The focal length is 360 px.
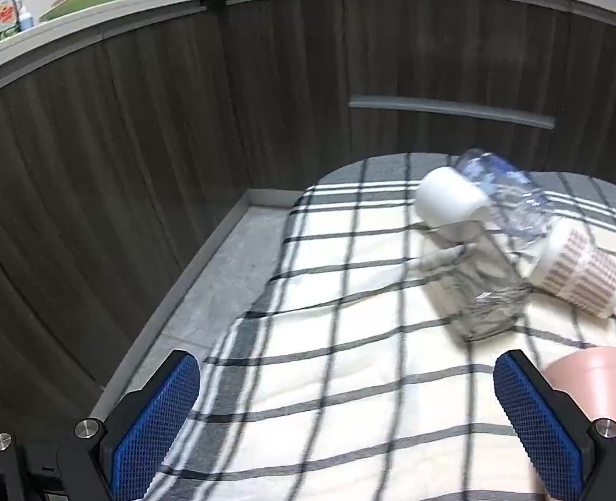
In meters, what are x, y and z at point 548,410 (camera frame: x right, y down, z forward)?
(0.059, 0.040, 0.068)

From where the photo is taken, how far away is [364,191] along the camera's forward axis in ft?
1.528

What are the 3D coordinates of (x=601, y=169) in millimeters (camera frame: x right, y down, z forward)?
(868, -250, 785)

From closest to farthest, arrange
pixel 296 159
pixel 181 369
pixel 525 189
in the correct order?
1. pixel 181 369
2. pixel 525 189
3. pixel 296 159

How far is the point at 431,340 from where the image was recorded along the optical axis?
28.1 cm

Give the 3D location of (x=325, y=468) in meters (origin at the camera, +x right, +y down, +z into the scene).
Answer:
(0.008, 0.148, 0.212)

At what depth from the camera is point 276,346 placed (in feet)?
0.978

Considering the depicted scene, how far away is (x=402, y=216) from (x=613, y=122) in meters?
0.847

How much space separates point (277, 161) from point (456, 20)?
0.726 metres

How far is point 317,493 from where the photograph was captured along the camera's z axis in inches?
7.79

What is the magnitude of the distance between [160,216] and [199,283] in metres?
0.297

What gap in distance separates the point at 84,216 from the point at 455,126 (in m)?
0.954

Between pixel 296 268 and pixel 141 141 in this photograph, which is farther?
pixel 141 141

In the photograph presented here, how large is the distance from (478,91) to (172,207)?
88.0 cm

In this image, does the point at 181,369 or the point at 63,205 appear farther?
the point at 63,205

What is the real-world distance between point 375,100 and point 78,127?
0.766m

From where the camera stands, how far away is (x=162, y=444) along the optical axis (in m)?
0.082

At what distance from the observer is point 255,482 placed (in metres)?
0.205

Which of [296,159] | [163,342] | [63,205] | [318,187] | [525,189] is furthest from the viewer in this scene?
[296,159]

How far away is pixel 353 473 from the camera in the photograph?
20.6 centimetres

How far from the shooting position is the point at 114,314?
74.7cm

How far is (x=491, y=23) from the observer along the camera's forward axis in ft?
2.233

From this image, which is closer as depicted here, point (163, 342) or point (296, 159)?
point (163, 342)
